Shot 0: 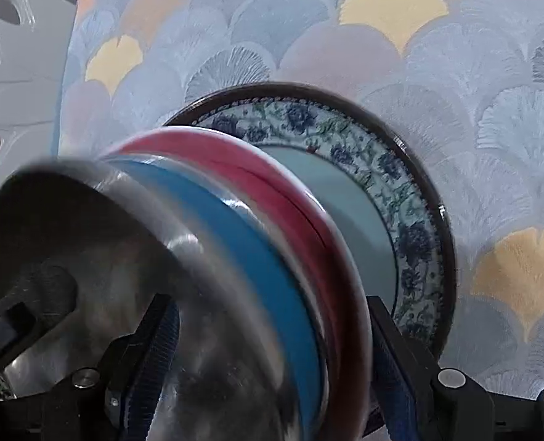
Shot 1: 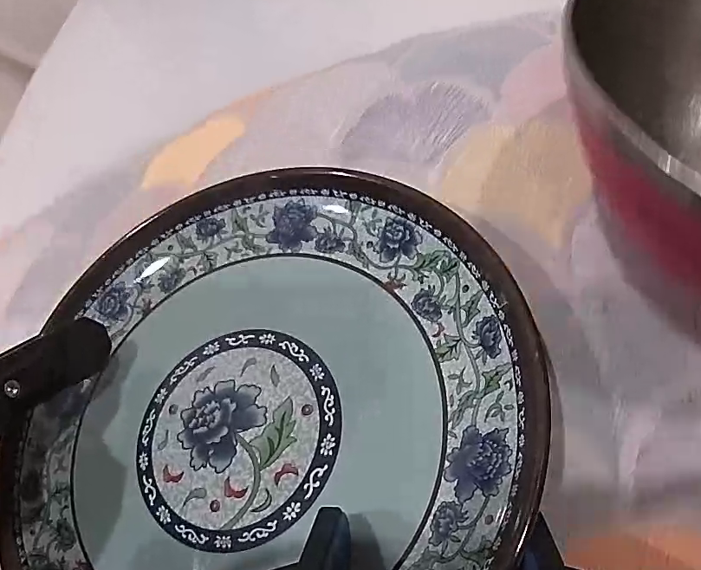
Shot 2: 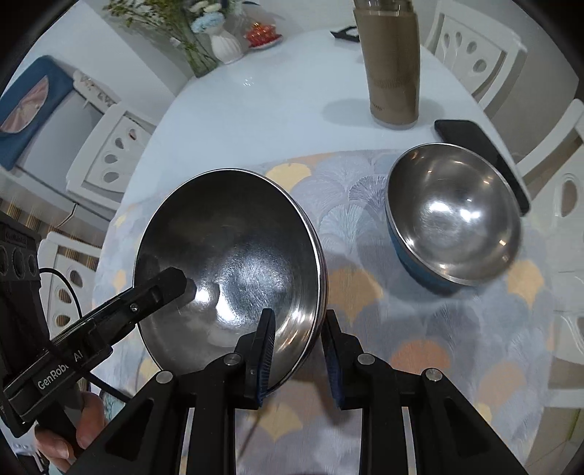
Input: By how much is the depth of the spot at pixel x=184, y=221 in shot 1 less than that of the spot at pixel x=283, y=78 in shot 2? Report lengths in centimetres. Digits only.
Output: 17.9
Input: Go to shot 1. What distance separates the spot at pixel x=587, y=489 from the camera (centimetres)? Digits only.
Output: 11.7
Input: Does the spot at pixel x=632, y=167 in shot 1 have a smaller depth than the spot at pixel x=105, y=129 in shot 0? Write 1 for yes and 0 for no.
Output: 1
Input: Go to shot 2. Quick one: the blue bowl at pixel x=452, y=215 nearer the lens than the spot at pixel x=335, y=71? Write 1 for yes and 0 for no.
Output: 1
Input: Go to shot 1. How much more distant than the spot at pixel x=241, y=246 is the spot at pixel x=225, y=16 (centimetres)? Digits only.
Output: 14.7
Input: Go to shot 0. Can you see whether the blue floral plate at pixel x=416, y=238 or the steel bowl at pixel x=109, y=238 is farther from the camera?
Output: blue floral plate
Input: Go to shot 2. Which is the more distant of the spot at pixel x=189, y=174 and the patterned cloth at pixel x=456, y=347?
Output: spot at pixel x=189, y=174
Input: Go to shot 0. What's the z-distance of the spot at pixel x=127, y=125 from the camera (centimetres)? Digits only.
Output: 23.3
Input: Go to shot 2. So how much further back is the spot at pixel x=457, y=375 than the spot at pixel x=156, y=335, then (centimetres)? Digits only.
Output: 2.3
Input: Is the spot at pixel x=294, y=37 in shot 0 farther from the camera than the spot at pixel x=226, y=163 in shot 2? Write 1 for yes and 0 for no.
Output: 0
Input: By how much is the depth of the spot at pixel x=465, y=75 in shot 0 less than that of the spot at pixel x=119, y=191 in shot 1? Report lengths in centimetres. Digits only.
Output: 9.6
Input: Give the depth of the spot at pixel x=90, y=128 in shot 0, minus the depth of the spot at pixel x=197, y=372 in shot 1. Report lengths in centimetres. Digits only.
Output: 8.7
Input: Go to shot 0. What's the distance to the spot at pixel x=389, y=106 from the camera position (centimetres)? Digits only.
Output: 16.8
